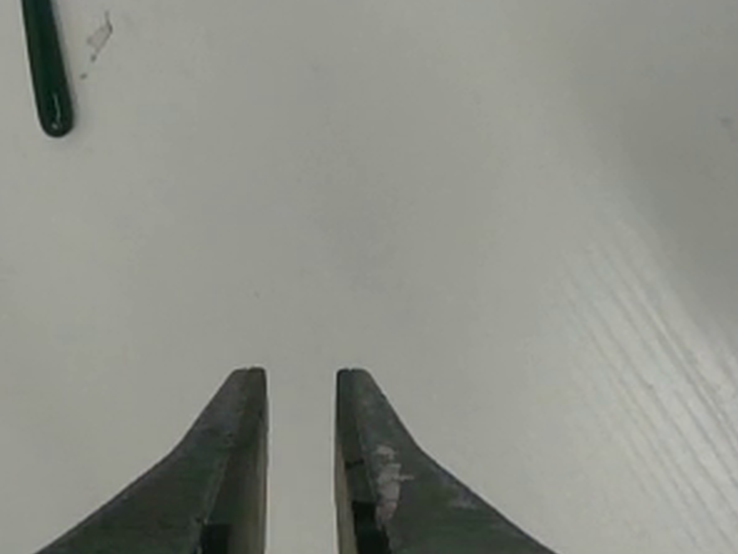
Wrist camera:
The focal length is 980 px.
- Is point 467,355 further away from the camera than point 26,280?
- No.
- Give the depth of point 412,260 relative to the camera. Roughly is fine. Use a full sentence.
- The depth of point 412,260 is 33 cm.
- Ranking point 13,295 and point 557,462 by distance from the camera, which comes out farther? Use a full sentence.
- Of point 13,295 and point 557,462, the more distant from the viewpoint is point 13,295.
- Calculate the distance from point 634,183 to point 26,280. Roughly is fine. Use a full sentence.
- The distance from point 634,183 to point 26,280 is 25 cm.
- Tell me the distance from the viewpoint to point 163,350. Roughly is fine. Use a full sentence.
- The depth of point 163,350 is 38 cm.
- I need the actual distance from point 467,355 to point 557,462, not the on-screen one. Roughly is fine. Use a full sentence.
- As the crow flies, point 467,355 to point 557,462 is 4 cm.
- How far is point 634,183 from where the picture was taken? Roughly is fine. Use a full sentence.
- Measured from the camera, point 634,183 is 30 cm away.
- Please determine how far apart point 412,260 and point 13,295 are. Roughly is fine. Use a full sentence.
- The estimated distance from point 13,295 to point 412,260 is 19 cm.
